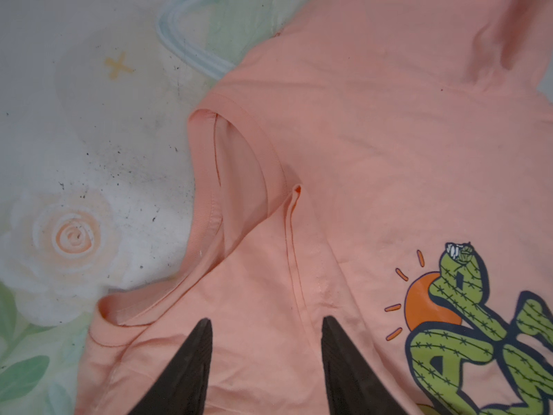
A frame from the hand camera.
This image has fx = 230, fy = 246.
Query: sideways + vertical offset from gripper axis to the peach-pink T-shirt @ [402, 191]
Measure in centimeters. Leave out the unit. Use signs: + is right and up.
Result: +11.9, +0.3
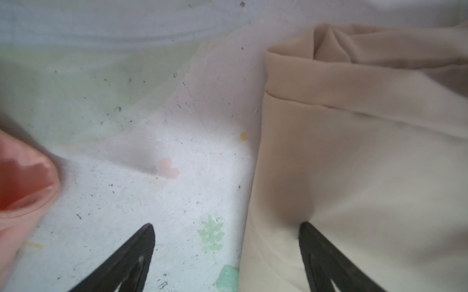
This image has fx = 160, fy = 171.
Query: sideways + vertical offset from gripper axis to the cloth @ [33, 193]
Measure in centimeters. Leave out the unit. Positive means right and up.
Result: -11.4, +1.9
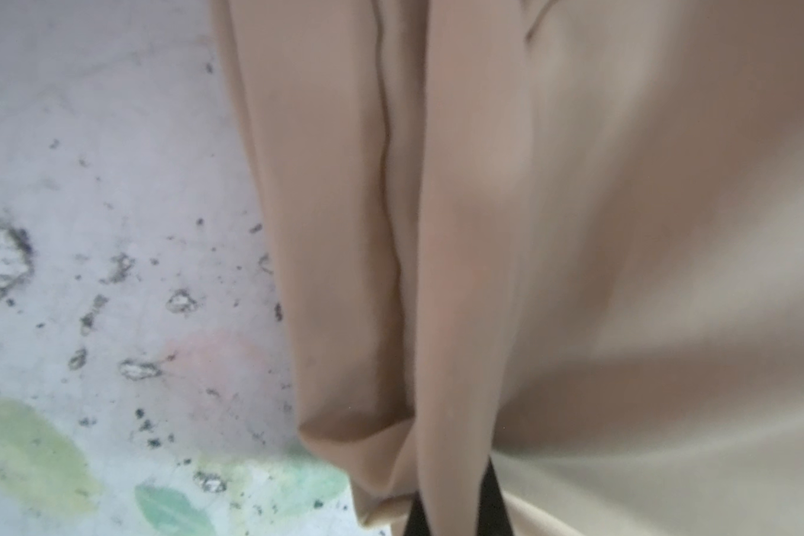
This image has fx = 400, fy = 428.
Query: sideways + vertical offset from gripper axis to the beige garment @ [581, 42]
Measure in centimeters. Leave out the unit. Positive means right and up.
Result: +2.2, +8.4
